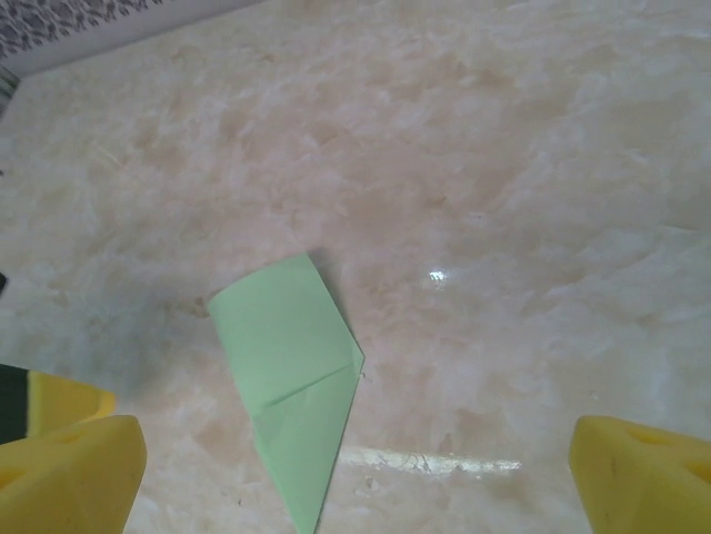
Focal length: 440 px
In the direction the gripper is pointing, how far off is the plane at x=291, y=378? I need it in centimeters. Roughly 20 cm
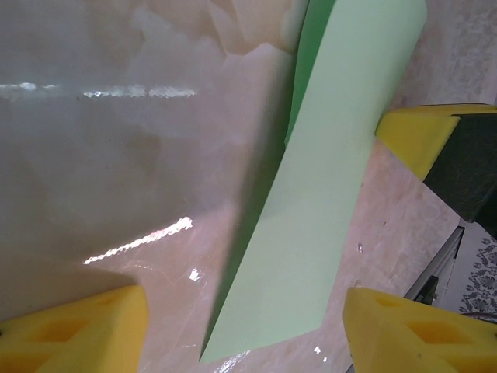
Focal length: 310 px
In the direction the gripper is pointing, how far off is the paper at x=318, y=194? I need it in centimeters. Roughly 7 cm
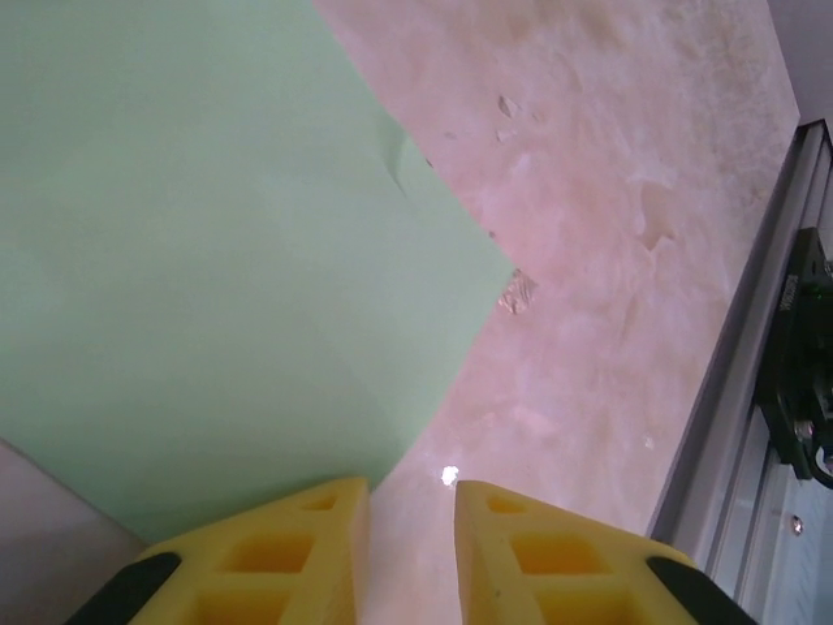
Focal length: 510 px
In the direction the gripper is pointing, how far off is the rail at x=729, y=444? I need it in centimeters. Roughly 12 cm
